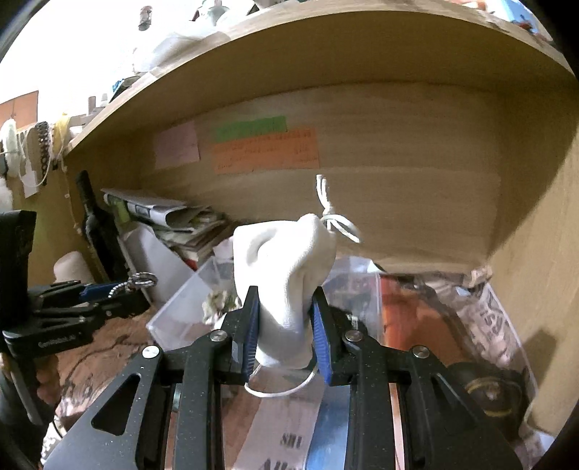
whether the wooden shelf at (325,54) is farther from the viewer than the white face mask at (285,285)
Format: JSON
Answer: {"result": true}
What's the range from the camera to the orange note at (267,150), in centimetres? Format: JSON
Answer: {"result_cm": 35.4}
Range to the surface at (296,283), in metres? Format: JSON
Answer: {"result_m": 0.100}
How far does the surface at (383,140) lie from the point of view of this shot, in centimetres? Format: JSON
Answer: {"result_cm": 28.1}
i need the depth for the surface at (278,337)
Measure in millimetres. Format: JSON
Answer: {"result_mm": 101}
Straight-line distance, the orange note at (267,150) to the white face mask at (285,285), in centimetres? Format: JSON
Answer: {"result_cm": 30.9}
